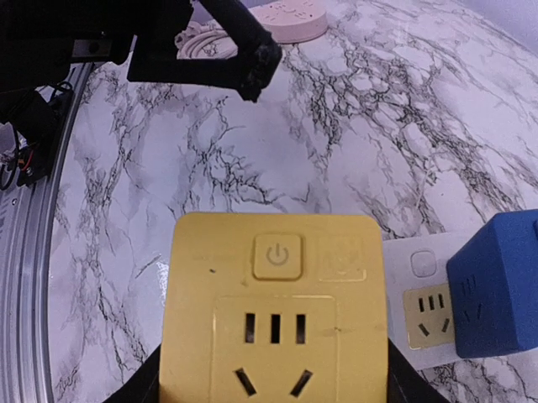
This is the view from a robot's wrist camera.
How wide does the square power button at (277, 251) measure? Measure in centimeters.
1.2 cm.
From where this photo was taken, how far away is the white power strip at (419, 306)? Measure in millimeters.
136 mm.
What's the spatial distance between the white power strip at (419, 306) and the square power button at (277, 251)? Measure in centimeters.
11.3 cm.
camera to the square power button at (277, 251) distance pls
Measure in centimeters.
7.4 cm.
